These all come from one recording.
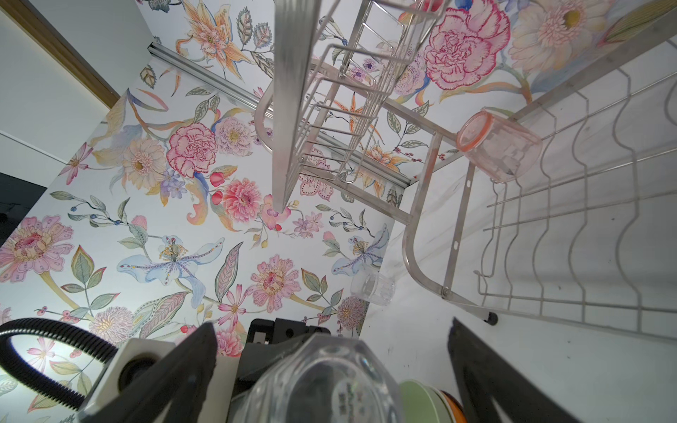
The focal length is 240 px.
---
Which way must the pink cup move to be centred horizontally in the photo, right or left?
Left.
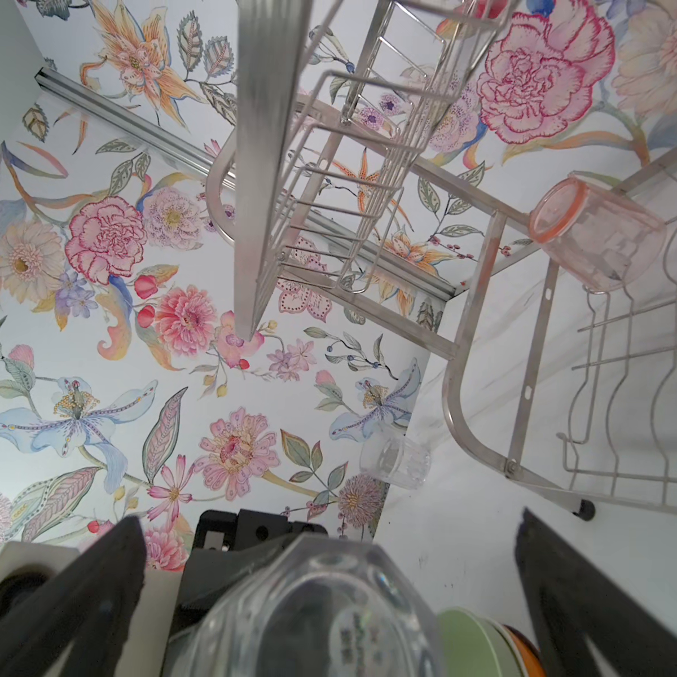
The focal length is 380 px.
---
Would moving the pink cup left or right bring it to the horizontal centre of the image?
Left.
